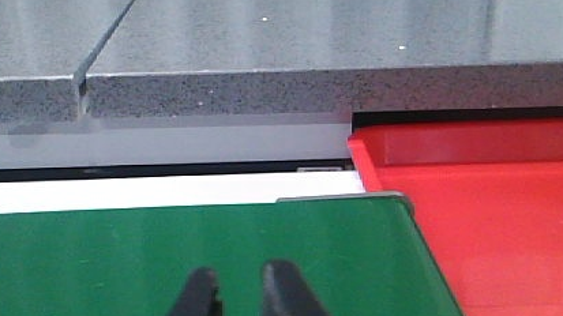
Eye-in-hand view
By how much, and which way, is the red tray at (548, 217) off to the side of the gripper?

right 21.8 cm

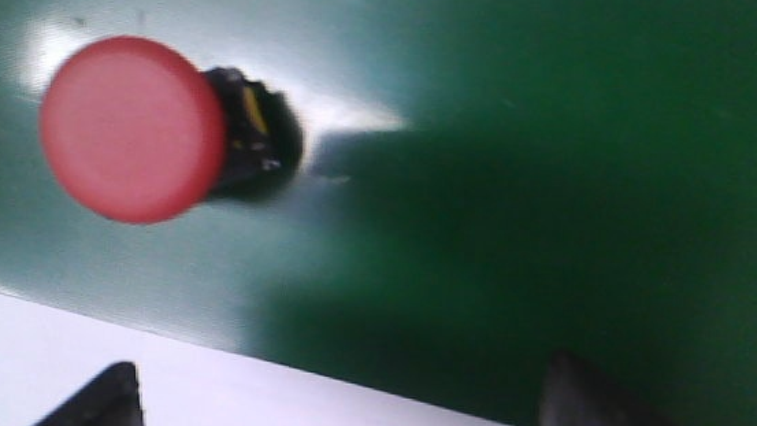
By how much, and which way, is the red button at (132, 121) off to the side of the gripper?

left 4.2 cm

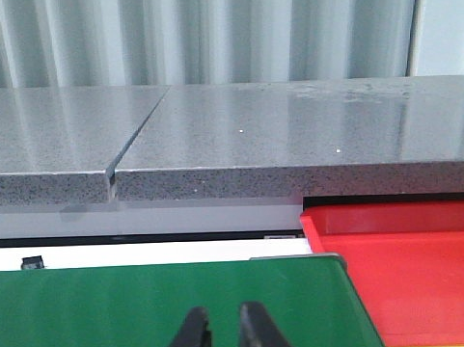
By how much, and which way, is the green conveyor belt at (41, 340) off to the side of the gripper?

left 11.6 cm

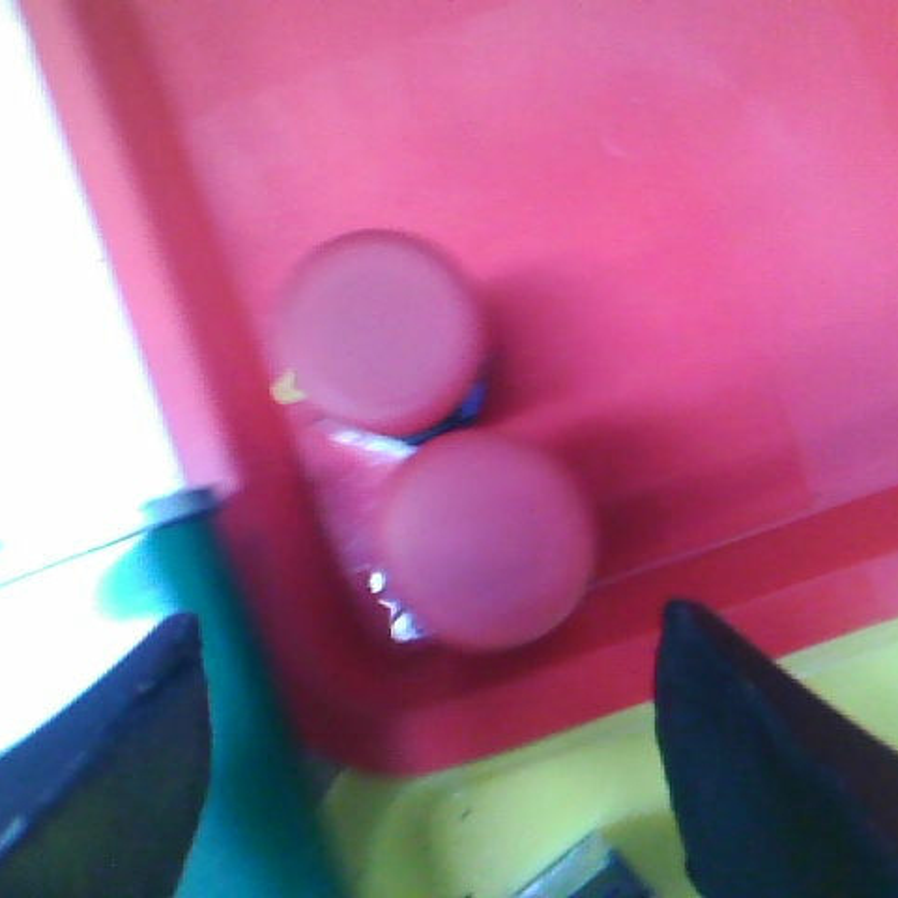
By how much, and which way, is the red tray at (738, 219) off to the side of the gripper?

right 7.4 cm

